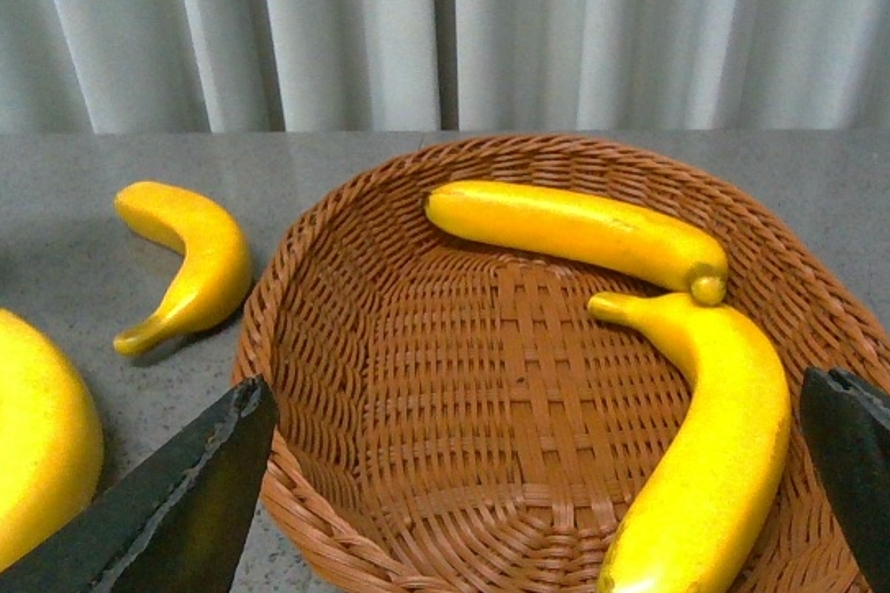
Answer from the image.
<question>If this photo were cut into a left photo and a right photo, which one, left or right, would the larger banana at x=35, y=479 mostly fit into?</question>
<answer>Left</answer>
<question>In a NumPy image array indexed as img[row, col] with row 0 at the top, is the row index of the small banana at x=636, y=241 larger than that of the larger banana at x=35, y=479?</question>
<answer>No</answer>
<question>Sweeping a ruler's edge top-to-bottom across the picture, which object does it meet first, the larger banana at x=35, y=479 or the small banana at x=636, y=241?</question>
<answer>The small banana</answer>
